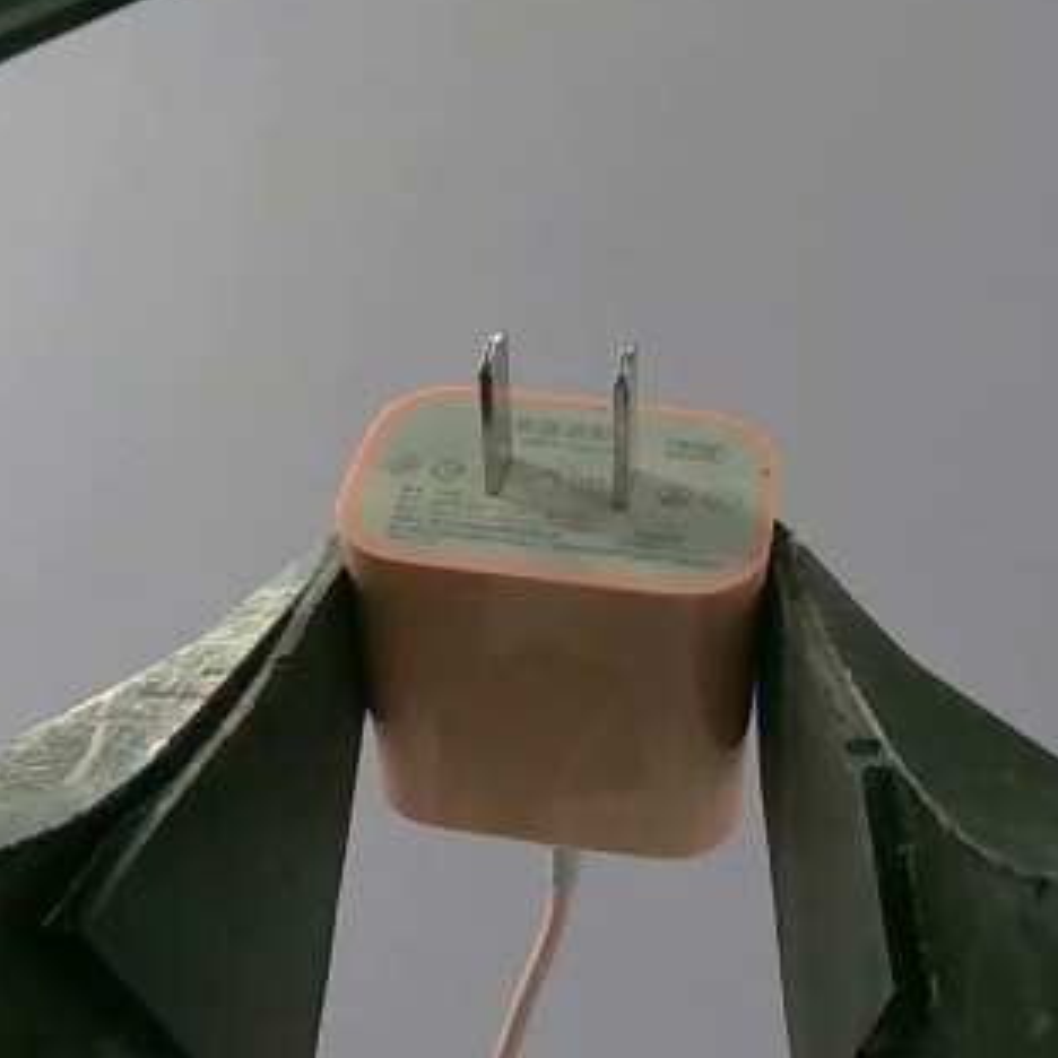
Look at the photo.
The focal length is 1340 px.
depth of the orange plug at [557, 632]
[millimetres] 124mm
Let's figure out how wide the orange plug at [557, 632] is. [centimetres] 4cm
